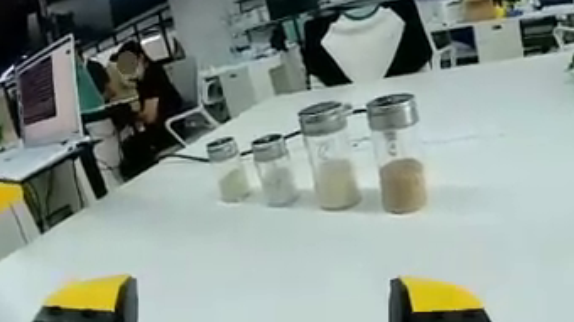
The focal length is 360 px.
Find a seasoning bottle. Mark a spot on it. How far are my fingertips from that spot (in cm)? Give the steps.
Where the fingertips would meet: pixel (290, 267), depth ≈ 12.8 cm
Seasoning bottle: pixel (324, 130), depth ≈ 38.8 cm
Forward = object depth − fingertip depth = 38.8 − 12.8 = 26.0 cm
Right of the fingertips ≈ 5.9 cm
Down from the fingertips ≈ -4.6 cm
Distance = √(forward² + right² + down²) = √(26.0² + 5.9² + (-4.6)²) = 27.1 cm
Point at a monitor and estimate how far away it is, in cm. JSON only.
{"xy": [48, 90], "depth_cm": 78.5}
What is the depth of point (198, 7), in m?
5.829
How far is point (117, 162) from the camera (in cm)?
215.6
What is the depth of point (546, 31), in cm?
245.2
